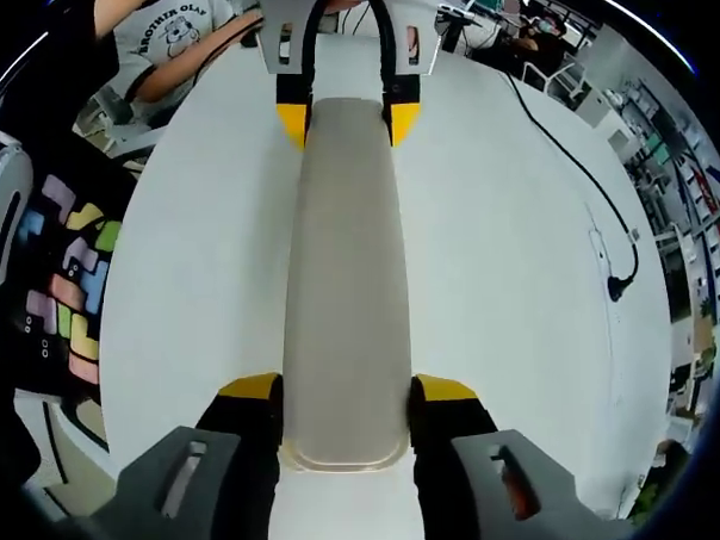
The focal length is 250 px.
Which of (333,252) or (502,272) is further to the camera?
(502,272)

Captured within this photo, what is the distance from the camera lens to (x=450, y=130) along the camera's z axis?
25.1cm

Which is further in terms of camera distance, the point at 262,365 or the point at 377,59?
the point at 377,59

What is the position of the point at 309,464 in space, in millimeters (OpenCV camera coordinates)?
(-19, 79, 78)

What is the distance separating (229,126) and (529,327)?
0.355 meters

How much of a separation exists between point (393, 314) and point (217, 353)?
124mm

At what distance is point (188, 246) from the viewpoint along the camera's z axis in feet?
0.541

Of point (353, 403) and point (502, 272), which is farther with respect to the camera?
point (502, 272)

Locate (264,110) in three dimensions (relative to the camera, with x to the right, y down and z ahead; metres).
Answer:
(-0.104, -0.176, 0.223)

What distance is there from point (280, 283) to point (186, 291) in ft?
0.245

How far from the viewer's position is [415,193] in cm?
20.9

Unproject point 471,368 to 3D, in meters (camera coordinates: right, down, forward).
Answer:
(0.084, 0.074, 0.167)

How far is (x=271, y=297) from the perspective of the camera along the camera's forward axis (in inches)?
6.43

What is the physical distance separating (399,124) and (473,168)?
12.3 cm

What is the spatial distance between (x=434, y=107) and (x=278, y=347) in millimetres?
317

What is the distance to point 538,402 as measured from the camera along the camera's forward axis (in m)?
0.163

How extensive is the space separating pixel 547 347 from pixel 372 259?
203 mm

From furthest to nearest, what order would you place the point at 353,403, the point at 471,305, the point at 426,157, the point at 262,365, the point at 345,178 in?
1. the point at 426,157
2. the point at 471,305
3. the point at 262,365
4. the point at 345,178
5. the point at 353,403

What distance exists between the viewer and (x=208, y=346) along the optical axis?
0.477ft

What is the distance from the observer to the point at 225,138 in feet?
0.669

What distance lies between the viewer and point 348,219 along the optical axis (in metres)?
0.112

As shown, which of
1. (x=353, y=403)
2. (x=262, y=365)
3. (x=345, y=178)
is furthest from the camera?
(x=262, y=365)

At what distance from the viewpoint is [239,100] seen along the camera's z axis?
0.227 meters
